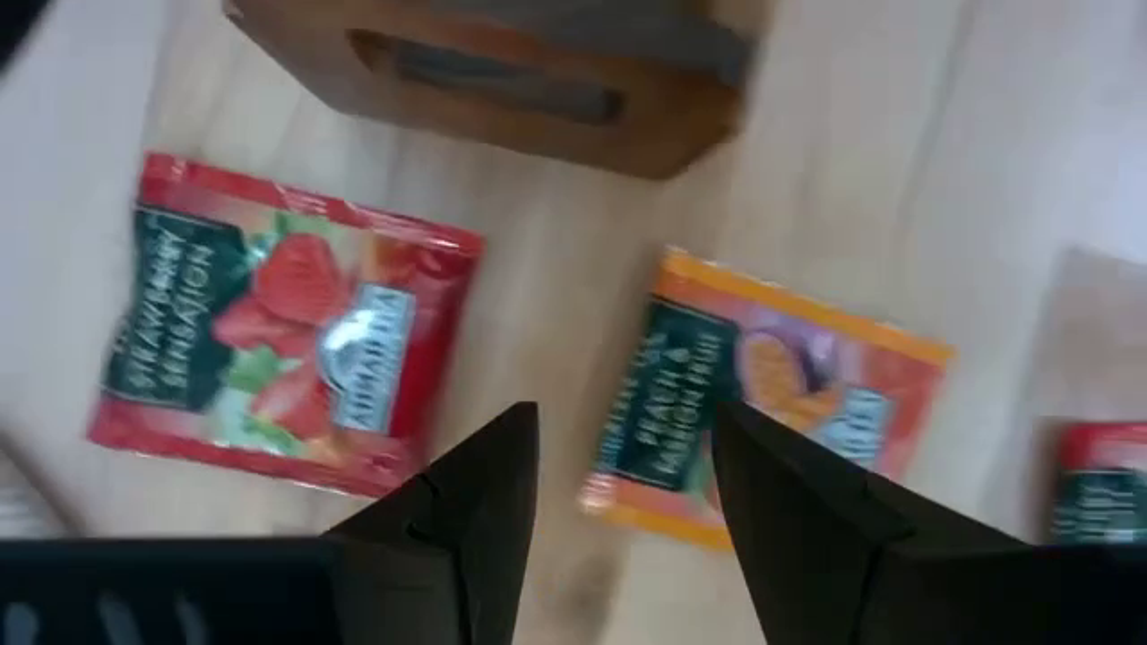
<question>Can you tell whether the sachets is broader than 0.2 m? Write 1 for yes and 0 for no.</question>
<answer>0</answer>
